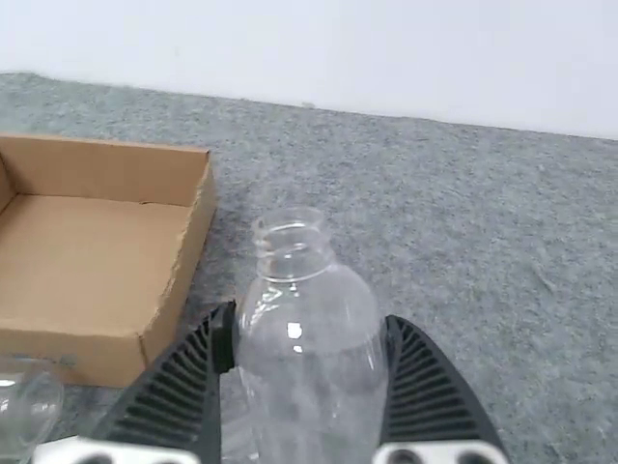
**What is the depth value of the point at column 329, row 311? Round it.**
12 cm or so.

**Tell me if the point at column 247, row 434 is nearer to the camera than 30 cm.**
Yep

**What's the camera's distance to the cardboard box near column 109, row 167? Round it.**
I'd say 32 cm.

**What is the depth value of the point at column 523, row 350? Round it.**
27 cm, roughly.

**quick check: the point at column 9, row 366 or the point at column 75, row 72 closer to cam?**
The point at column 9, row 366.

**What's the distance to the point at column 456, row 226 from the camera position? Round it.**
It's about 35 cm away.

